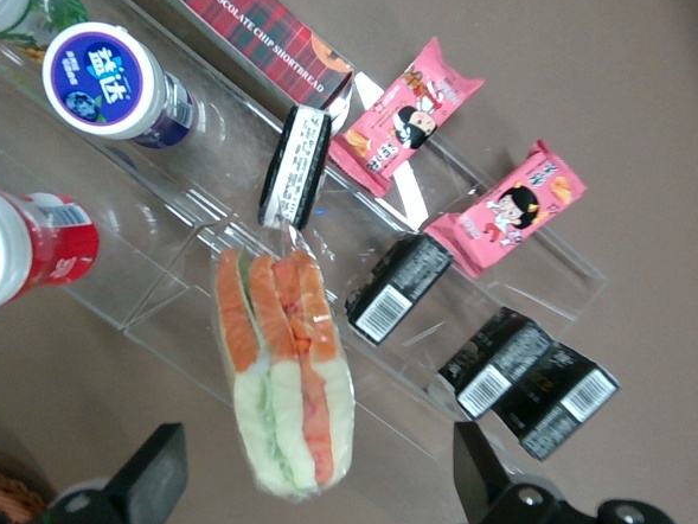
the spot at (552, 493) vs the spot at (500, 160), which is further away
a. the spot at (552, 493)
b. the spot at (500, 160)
b
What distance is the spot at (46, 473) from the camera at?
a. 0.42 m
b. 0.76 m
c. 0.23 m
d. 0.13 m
a
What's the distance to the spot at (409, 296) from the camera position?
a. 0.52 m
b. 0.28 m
b
